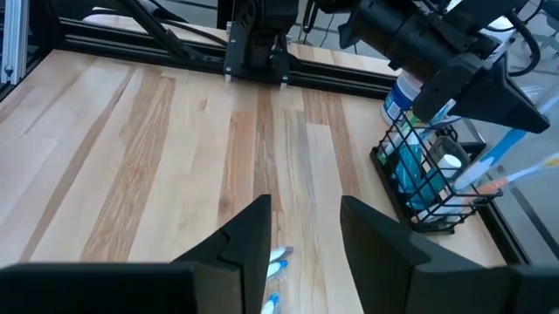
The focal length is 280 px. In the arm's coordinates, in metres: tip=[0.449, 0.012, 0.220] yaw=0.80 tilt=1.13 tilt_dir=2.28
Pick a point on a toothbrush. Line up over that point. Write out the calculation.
Toothbrush: pixel (527, 171)
Going straight down, the gripper lands: below the image
Error right in the image ~ 0.294 m
Error up in the image ~ 0.148 m
Image right, in the arm's axes = (cos(yaw), sin(yaw)) = (cos(0.80), sin(0.80)) = (0.697, 0.717)
Image up, in the arm's axes = (-sin(yaw), cos(yaw)) = (-0.717, 0.697)
Move = error right * image right + error up * image up = 0.294 * (0.697, 0.717) + 0.148 * (-0.717, 0.697) = (0.099, 0.314) m
New position = tip + move = (0.449, 0.012) + (0.099, 0.314) = (0.548, 0.326) m
Length of the move = sqrt(0.099**2 + 0.314**2) = 0.329 m
Already lined up (within 0.02 m)? 0.329 >= 0.02, so no
